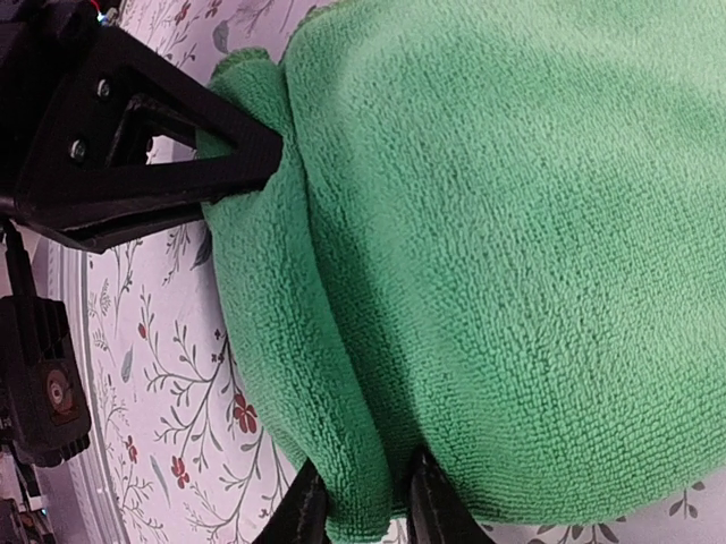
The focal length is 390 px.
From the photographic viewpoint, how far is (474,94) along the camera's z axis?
80mm

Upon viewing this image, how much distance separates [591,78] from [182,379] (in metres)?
0.187

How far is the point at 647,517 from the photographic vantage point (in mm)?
65

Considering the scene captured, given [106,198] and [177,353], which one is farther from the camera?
[177,353]

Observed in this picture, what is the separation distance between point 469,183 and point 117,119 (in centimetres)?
10.6

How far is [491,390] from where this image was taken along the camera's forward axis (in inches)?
2.95

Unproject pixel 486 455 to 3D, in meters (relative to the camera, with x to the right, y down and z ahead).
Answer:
(0.027, 0.041, 0.076)

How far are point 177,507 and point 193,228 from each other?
151 mm

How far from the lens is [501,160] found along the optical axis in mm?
76

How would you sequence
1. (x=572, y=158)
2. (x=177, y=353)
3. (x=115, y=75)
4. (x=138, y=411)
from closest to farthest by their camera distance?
(x=572, y=158) → (x=115, y=75) → (x=177, y=353) → (x=138, y=411)

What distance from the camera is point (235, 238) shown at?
0.103 metres

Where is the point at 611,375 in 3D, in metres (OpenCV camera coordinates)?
(0.047, 0.020, 0.062)

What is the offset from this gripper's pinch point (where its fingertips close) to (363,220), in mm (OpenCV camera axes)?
(-2, -65, 4)

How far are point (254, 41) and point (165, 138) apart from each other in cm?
7.4

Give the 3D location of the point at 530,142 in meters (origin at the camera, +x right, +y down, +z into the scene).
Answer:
(0.035, -0.027, 0.073)

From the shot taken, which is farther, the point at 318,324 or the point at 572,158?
the point at 318,324

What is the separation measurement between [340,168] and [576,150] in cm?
5.9

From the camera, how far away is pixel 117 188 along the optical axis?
0.088 metres

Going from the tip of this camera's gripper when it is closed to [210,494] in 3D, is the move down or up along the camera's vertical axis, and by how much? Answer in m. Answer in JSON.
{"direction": "down", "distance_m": 0.053}

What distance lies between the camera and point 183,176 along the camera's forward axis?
0.099 metres

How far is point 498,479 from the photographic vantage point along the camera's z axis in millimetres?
74

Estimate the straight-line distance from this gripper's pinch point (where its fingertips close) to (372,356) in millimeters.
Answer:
31

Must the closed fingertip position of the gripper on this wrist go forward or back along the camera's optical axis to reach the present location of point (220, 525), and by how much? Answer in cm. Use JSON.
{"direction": "forward", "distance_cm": 5.3}

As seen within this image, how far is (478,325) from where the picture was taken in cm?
7.7

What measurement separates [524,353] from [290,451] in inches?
2.54

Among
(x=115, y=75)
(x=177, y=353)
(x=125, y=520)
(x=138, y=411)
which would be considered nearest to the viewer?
(x=115, y=75)

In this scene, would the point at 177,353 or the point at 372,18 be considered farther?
the point at 177,353
